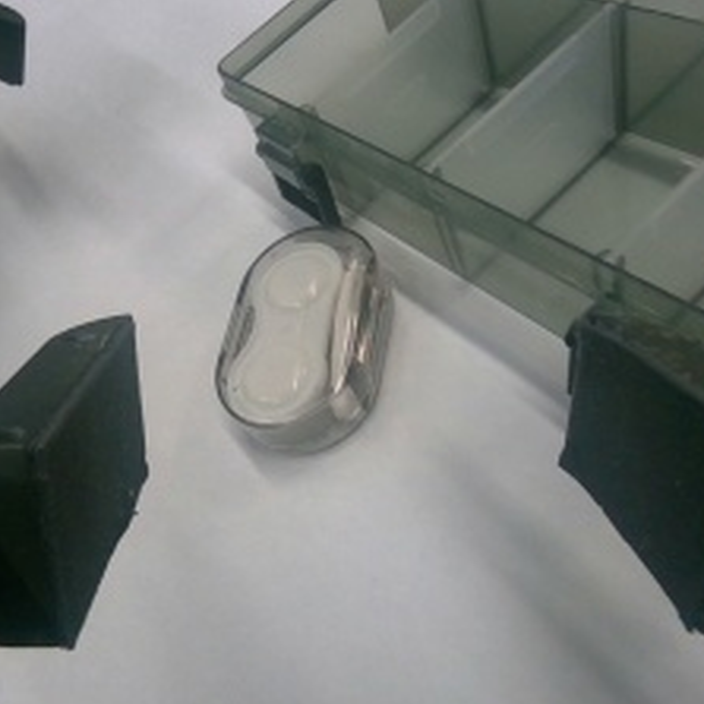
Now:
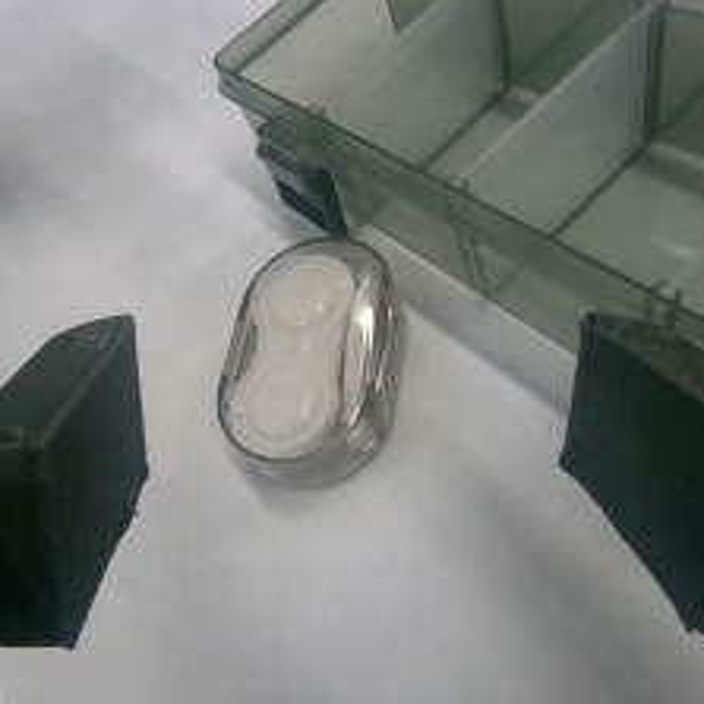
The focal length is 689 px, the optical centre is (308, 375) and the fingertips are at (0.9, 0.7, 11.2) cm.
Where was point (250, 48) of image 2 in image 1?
[253, 55]
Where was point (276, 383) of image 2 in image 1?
[270, 358]
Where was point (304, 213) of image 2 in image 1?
[301, 206]
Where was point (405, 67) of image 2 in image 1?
[391, 69]
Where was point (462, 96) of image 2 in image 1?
[448, 95]
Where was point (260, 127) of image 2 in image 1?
[259, 127]
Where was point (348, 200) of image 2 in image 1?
[342, 194]
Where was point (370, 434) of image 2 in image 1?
[355, 402]
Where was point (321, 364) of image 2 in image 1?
[311, 340]
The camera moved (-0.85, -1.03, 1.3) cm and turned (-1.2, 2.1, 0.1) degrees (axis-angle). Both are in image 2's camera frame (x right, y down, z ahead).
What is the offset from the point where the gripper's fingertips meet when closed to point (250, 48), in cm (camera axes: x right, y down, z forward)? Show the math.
Same point in image 1: (253, 55)
Lens distortion: small
Corrected for the turn = (253, 55) rotated by (1.2, -2.1, -0.1) degrees = (226, 36)
Shift in x = 226 - 250 = -24 px
Pixels from centre = 226 - 308 = -82 px
Depth = (focal length * move right - pixels from centre * move ahead) / shift = (689 * (-0.85) - (-82) * 1.3) / (-24) = (-585.65 - (-106.6)) / (-24) = -479.05 / (-24) = 20.0 cm
Right of the camera = (x - centre x) * depth / focal length = (250 - 308) * 20.0 / 689 = -1.7 cm
Down from the camera = (y - centre y) * depth / focal length = (48 - 375) * 20.0 / 689 = -9.5 cm
Offset = (right, down, depth) - fingertips = (-1.7, -9.5, 20.0) - (0.9, 0.7, 11.2) = (-2.6, -10.2, 8.8) cm
Between the fingers? no
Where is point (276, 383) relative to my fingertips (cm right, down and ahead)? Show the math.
Same point in image 1: (270, 358)
Lens distortion: small
Corrected for the turn = (270, 358) rotated by (1.2, -2.1, -0.1) degrees = (245, 344)
Shift in y = 344 - 383 = -39 px
Pixels from centre = 344 - 375 = -31 px
Depth = (focal length * move down - pixels from centre * move ahead) / shift = (689 * (-1.03) - (-31) * 1.3) / (-39) = (-709.67 - (-40.3)) / (-39) = -669.37 / (-39) = 17.2 cm
Right of the camera = (x - centre x) * depth / focal length = (276 - 308) * 17.2 / 689 = -0.8 cm
Down from the camera = (y - centre y) * depth / focal length = (383 - 375) * 17.2 / 689 = 0.2 cm
Offset = (right, down, depth) - fingertips = (-0.8, 0.2, 17.2) - (0.9, 0.7, 11.2) = (-1.7, -0.5, 6.0) cm
Between the fingers? no
